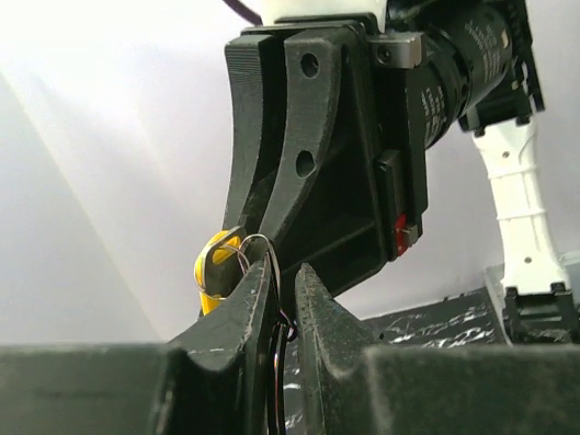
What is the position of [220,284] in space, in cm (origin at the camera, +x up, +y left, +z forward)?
(-2.5, 2.5, 15.7)

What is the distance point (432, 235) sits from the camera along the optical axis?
0.782 meters

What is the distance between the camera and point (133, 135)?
821mm

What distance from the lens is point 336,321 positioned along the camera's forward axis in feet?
0.305

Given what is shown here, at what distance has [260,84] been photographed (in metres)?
0.161

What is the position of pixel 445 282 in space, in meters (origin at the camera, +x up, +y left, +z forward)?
(-0.123, -0.296, 0.815)

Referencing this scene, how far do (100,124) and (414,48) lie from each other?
31.71 inches

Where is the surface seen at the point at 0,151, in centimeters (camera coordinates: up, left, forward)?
(12.1, 53.4, 78.5)

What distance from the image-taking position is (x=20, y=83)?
821 millimetres

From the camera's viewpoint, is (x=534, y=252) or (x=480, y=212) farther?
(x=480, y=212)

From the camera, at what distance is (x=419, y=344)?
697mm

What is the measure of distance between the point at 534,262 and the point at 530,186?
0.271 ft

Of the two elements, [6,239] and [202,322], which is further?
[6,239]

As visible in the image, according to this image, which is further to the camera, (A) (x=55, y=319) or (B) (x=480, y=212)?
(A) (x=55, y=319)

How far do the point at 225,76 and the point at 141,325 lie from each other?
24.22 inches

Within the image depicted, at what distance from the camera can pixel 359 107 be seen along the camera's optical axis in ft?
0.501

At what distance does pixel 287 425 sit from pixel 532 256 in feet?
1.399

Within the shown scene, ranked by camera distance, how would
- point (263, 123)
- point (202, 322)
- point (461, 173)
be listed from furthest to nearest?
point (461, 173) > point (263, 123) > point (202, 322)

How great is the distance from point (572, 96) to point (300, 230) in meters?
0.670

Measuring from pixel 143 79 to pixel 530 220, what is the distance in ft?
2.149

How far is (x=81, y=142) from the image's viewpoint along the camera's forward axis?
0.854 m

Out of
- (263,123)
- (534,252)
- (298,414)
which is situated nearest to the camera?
(263,123)

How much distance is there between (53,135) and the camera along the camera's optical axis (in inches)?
33.88
